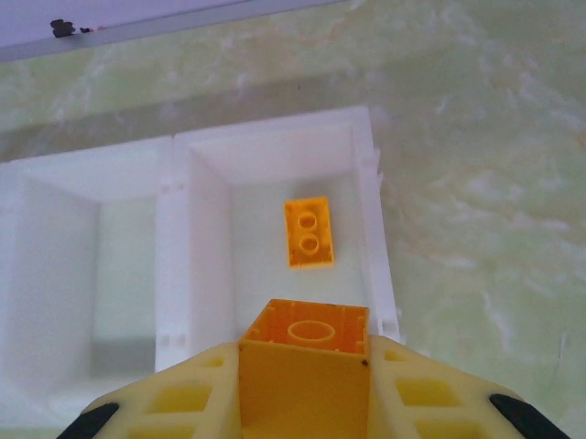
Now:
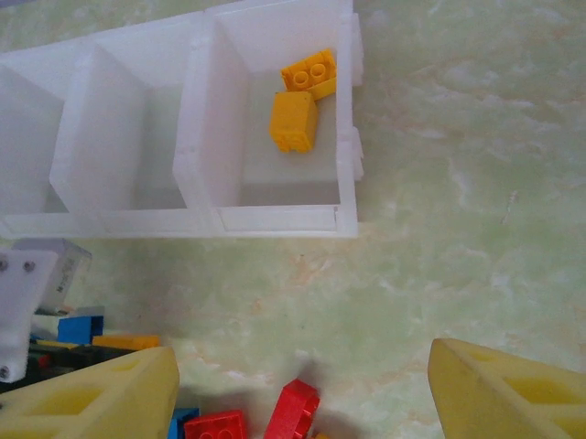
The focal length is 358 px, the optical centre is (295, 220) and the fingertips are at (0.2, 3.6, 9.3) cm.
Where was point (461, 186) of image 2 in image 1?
[501, 328]
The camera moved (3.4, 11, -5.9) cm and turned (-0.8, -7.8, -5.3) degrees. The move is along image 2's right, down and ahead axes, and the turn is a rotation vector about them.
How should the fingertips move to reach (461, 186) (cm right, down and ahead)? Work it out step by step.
Match in image 1: (501, 328)
Lens distortion: small
With the camera's turn undone = (501, 328) rotated by (0.8, 7.8, 5.3) degrees = (558, 355)
Parallax in y = 355 − 186 = 169 px
Pixels from centre = 355 − 220 = 135 px
Depth = (focal length × move down − pixels from centre × move ahead) / parallax = (358 × 11 − 135 × (-5.9)) / 169 = (3938 − (-796.5)) / 169 = 4734.5 / 169 = 28.0 cm
Right of the camera = (x − centre x) × depth / focal length = (461 − 295) × 28.0 / 358 = 13.0 cm
Down from the camera = (y − centre y) × depth / focal length = (186 − 220) × 28.0 / 358 = -2.7 cm
Offset = (right, down, depth) − fingertips = (13.0, -2.7, 28.0) − (0.2, 3.6, 9.3) = (12.8, -6.3, 18.7) cm
Would closing now pinch that exact spot? no
